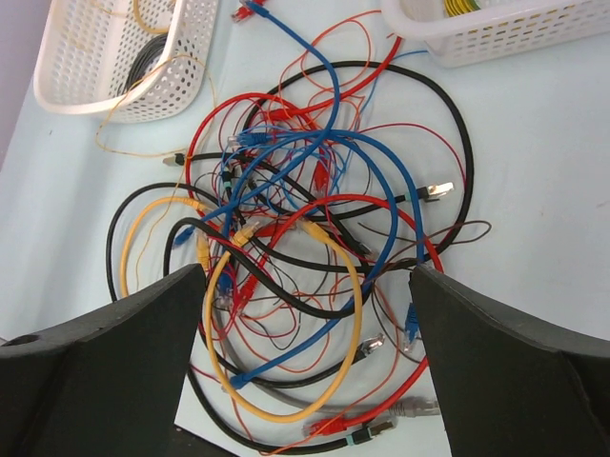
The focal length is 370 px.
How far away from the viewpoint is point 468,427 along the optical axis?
97 millimetres

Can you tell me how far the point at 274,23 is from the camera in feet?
1.469

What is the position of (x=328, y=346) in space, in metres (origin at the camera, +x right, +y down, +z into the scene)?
(0.018, 0.110, 0.356)

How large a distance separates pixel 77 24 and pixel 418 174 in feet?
1.754

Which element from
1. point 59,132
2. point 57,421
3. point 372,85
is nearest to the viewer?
point 57,421

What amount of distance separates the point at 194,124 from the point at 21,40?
45.8 cm

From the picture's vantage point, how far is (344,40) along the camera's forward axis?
41.6 centimetres

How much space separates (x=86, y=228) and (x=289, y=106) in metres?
0.339

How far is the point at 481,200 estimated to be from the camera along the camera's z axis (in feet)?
1.075

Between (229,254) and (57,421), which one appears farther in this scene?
(229,254)

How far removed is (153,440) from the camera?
10.3cm

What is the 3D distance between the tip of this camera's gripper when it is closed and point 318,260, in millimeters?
225

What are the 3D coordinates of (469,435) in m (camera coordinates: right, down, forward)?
(0.042, 0.053, 0.096)

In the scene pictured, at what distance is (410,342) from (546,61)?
27.7cm

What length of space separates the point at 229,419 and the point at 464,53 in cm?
41.8

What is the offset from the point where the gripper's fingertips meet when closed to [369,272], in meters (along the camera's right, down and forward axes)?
(0.054, 0.020, 0.177)

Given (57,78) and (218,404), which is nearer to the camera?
(218,404)

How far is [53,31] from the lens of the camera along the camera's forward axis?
50.6 centimetres

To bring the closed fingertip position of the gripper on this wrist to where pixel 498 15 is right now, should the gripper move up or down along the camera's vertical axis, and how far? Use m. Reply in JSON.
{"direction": "up", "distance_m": 0.163}

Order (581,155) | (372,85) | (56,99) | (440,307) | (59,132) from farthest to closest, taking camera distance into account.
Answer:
(59,132) > (56,99) > (372,85) > (581,155) > (440,307)

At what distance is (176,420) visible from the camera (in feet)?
1.340

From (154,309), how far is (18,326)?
59.1cm

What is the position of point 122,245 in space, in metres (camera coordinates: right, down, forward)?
(-0.245, 0.019, 0.486)

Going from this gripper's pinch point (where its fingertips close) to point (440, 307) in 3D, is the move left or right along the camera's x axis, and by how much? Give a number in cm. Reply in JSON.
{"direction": "right", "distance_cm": 4.2}

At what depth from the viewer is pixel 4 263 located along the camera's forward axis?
1.903 ft

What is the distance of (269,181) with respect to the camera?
14.44 inches
